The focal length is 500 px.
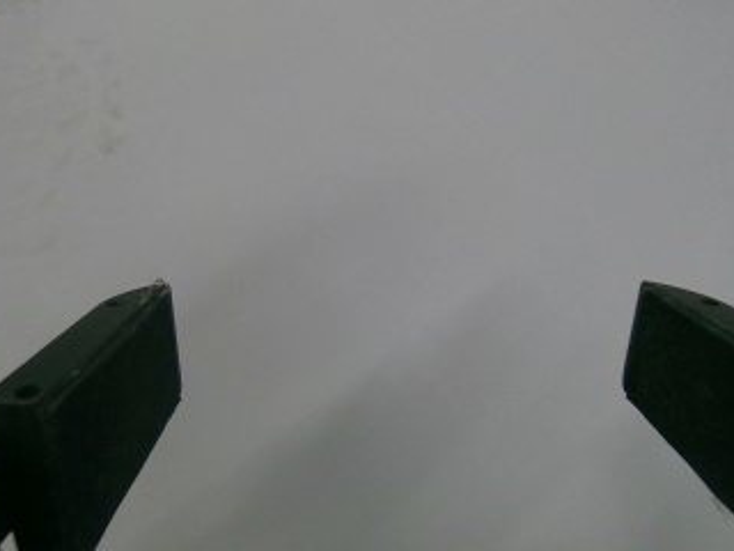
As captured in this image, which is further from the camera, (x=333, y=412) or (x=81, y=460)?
(x=333, y=412)

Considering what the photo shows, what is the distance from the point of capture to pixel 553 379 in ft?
0.475

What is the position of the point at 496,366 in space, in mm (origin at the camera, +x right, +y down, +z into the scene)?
(38, 27, 148)

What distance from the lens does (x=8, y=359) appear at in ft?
0.522

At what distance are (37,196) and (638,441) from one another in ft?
0.762

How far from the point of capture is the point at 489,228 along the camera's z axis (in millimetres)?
176

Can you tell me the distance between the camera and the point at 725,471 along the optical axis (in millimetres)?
76

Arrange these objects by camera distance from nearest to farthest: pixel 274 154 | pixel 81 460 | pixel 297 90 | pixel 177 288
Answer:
pixel 81 460, pixel 177 288, pixel 274 154, pixel 297 90

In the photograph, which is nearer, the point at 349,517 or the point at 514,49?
the point at 349,517

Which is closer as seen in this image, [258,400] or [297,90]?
[258,400]

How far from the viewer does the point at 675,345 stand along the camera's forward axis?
8.4 centimetres

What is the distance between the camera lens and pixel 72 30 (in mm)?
271

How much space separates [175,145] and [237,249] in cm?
6.8

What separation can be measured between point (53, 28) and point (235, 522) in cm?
28.9

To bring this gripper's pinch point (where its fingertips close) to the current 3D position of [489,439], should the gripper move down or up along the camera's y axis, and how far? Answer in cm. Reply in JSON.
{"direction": "down", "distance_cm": 3.7}

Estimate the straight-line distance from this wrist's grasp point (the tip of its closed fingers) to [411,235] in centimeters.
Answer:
6.8

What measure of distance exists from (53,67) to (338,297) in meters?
0.213

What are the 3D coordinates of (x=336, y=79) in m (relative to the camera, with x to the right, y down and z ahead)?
(-0.014, -0.091, 0.230)

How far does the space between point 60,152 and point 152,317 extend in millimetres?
176

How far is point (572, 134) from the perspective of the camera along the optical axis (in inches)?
7.85

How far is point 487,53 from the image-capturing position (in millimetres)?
232

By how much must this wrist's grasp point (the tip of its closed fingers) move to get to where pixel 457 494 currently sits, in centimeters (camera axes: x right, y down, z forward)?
(1.8, 4.9, 1.5)

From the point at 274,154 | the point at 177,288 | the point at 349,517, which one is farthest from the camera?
the point at 274,154

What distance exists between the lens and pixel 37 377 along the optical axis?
63mm

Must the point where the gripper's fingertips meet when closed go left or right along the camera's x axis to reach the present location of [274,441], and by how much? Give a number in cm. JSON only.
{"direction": "left", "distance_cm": 3.1}

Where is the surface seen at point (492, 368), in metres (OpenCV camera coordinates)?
(0.037, 0.027, 0.148)

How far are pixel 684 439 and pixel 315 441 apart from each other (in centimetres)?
8.9
